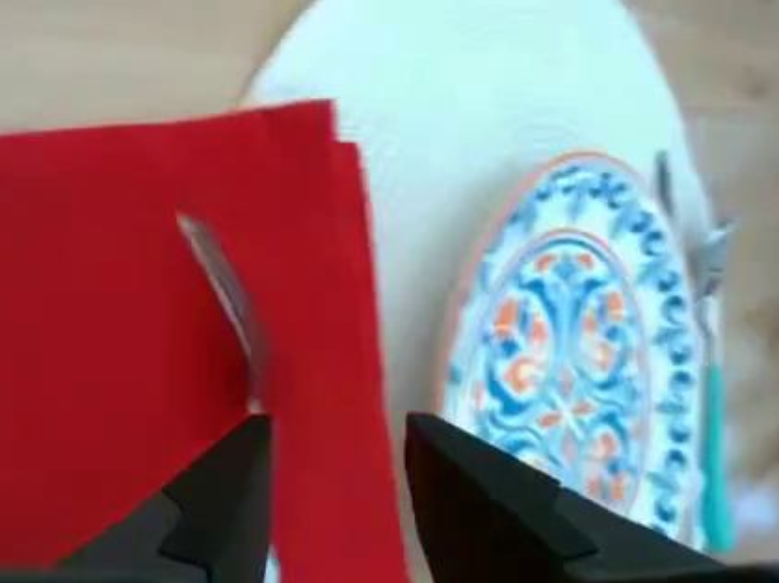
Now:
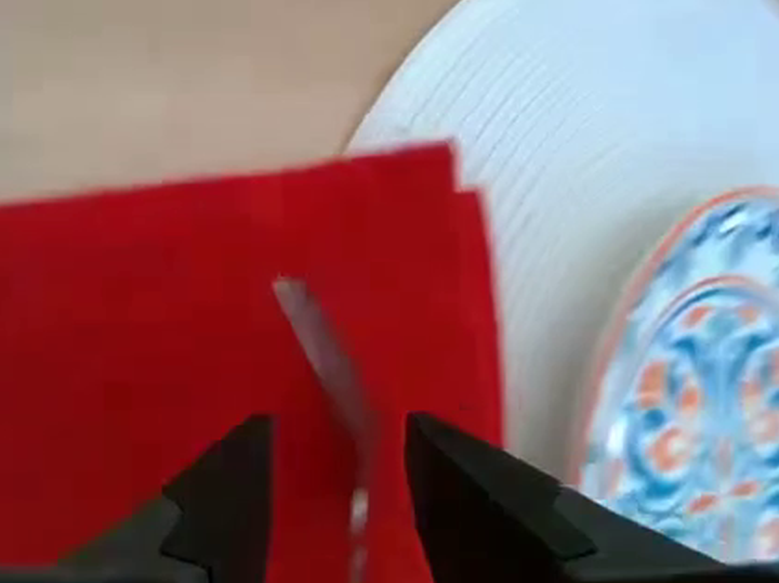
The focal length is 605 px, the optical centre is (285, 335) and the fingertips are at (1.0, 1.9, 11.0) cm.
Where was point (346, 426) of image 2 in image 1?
[244, 348]
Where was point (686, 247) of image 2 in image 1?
[532, 202]
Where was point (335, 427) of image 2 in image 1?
[231, 345]
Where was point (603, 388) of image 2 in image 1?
[463, 321]
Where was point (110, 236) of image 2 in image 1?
[29, 175]
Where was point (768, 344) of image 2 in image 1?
[604, 287]
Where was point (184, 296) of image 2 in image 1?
[97, 231]
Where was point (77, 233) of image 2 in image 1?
out of view
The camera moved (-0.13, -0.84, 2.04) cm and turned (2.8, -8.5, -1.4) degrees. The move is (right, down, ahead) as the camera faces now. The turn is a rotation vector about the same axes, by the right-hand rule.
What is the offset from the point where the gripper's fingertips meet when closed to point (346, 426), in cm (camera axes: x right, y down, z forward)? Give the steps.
Match in image 1: (244, 348)
Lens distortion: small
With the camera's turn undone = (244, 348) rotated by (-2.8, 8.5, 1.4) degrees = (333, 378)
Disparity in y = 378 − 426 = -48 px
Pixels from centre = 378 − 335 = 43 px
Depth = (focal length × move down − pixels from centre × move ahead) ÷ disparity = (605 × (-0.84) − 43 × 2.04) ÷ (-48) = (-508.2 − 87.72) ÷ (-48) = -595.92 ÷ (-48) = 12.4 cm
Right of the camera = (x − centre x) × depth ÷ focal length = (346 − 285) × 12.4 ÷ 605 = 1.3 cm
Down from the camera = (y − centre y) × depth ÷ focal length = (426 − 335) × 12.4 ÷ 605 = 1.9 cm
From the fingertips = (right, down, depth) − fingertips = (1.3, 1.9, 12.4) − (1.0, 1.9, 11.0) = (0.3, 0.0, 1.4) cm
Between the fingers? maybe
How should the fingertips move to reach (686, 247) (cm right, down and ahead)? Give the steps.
Match in image 1: (532, 202)
Lens distortion: too large to triangulate
Estimated depth ≈ 18.1 cm
Right of the camera ≈ 12.2 cm
Down from the camera ≈ -2.7 cm
From the fingertips = (right, down, depth) − fingertips = (12.2, -2.7, 18.1) − (1.0, 1.9, 11.0) = (11.2, -4.6, 7.1) cm
Between the fingers? no
